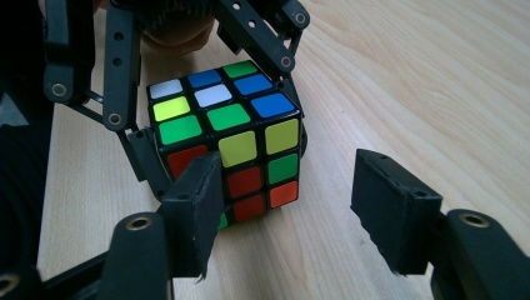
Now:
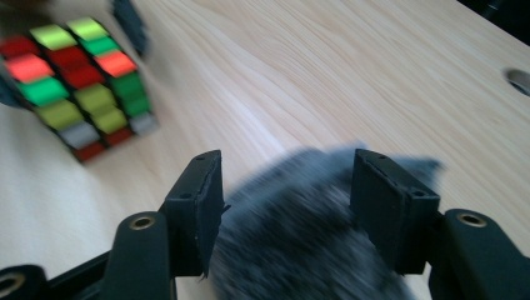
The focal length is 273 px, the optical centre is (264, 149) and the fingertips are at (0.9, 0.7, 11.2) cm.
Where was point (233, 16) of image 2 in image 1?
[383, 60]
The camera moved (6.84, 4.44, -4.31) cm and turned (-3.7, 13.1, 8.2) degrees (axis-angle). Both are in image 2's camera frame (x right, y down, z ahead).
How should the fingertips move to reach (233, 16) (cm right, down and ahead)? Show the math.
Same point in image 1: (383, 60)
Lens distortion: small
With the camera's turn undone = (383, 60) rotated by (3.7, -13.1, -8.2) degrees = (302, 35)
Shift in x = 302 - 233 = 69 px
Pixels from centre = 302 - 264 = 38 px
Depth = (focal length * move right - pixels from centre * move ahead) / shift = (273 * 6.84 - 38 * (-4.31)) / 69 = (1867.32 - (-163.78)) / 69 = 2031.1 / 69 = 29.4 cm
Right of the camera = (x - centre x) * depth / focal length = (233 - 264) * 29.4 / 273 = -3.3 cm
Down from the camera = (y - centre y) * depth / focal length = (16 - 149) * 29.4 / 273 = -14.3 cm
Offset = (right, down, depth) - fingertips = (-3.3, -14.3, 29.4) - (0.9, 0.7, 11.2) = (-4.2, -15.0, 18.2) cm
Between the fingers? no
